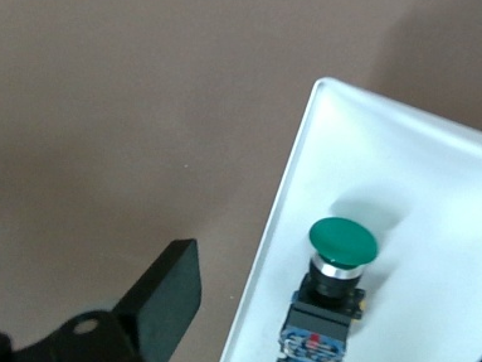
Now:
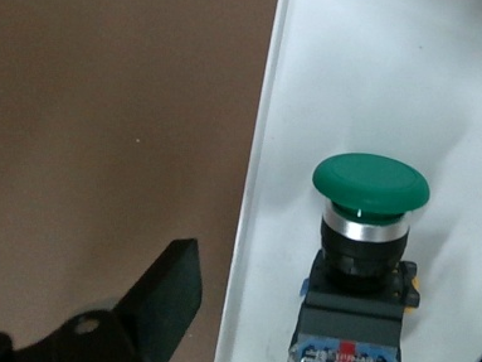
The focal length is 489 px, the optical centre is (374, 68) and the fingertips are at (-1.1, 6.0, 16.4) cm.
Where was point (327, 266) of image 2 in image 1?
[309, 287]
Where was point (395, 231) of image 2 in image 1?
[353, 273]
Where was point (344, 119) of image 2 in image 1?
[333, 194]
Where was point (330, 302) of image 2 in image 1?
[308, 308]
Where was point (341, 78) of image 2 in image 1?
[336, 169]
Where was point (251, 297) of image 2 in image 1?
[259, 294]
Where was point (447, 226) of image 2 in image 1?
[389, 270]
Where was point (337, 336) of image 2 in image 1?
[310, 329]
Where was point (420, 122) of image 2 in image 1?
[381, 204]
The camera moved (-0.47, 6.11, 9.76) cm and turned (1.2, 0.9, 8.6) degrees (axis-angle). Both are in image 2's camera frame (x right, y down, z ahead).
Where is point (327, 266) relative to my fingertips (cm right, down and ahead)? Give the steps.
In image 1: (309, 287)
Lens distortion: small
With the camera's turn undone = (309, 287) rotated by (-1.2, -0.9, -8.6) degrees = (335, 308)
Parallax in y = 308 - 266 = 42 px
Pixels from centre = 308 - 68 = 240 px
Depth = (focal length * move down - pixels from centre * move ahead) / parallax = (489 * 6.11 - 240 * 9.76) / 42 = (2987.79 - 2342.4) / 42 = 645.39 / 42 = 15.4 cm
Right of the camera = (x - centre x) * depth / focal length = (327 - 374) * 15.4 / 489 = -1.5 cm
Down from the camera = (y - centre y) * depth / focal length = (266 - 68) * 15.4 / 489 = 6.2 cm
Offset = (right, down, depth) - fingertips = (-1.5, 6.2, 15.4) - (-1.1, 6.0, 16.4) = (-0.4, 0.2, -1.0) cm
Would the fingertips close on that exact spot? yes
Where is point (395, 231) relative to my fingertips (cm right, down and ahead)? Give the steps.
In image 1: (353, 273)
Lens distortion: small
With the camera's turn undone = (353, 273) rotated by (-1.2, -0.9, -8.6) degrees = (377, 287)
Parallax in y = 287 - 231 = 56 px
Pixels from centre = 287 - 68 = 219 px
Depth = (focal length * move down - pixels from centre * move ahead) / parallax = (489 * 6.11 - 219 * 9.76) / 56 = (2987.79 - 2137.44) / 56 = 850.35 / 56 = 15.2 cm
Right of the camera = (x - centre x) * depth / focal length = (395 - 374) * 15.2 / 489 = 0.7 cm
Down from the camera = (y - centre y) * depth / focal length = (231 - 68) * 15.2 / 489 = 5.1 cm
Offset = (right, down, depth) - fingertips = (0.7, 5.1, 15.2) - (-1.1, 6.0, 16.4) = (1.8, -0.9, -1.2) cm
Would the fingertips close on that exact spot? maybe
